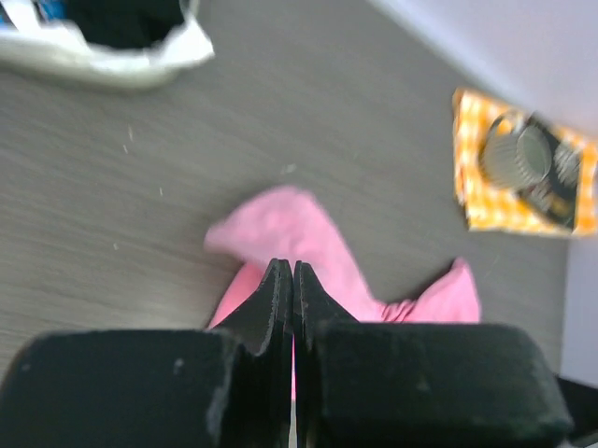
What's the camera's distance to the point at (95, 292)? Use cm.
35.2 cm
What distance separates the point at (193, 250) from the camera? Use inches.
15.8 in
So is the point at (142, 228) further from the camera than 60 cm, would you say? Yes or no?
no
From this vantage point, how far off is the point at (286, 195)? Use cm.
44.4 cm
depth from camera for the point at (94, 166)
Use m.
0.364 m
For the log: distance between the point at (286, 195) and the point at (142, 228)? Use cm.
16.5 cm
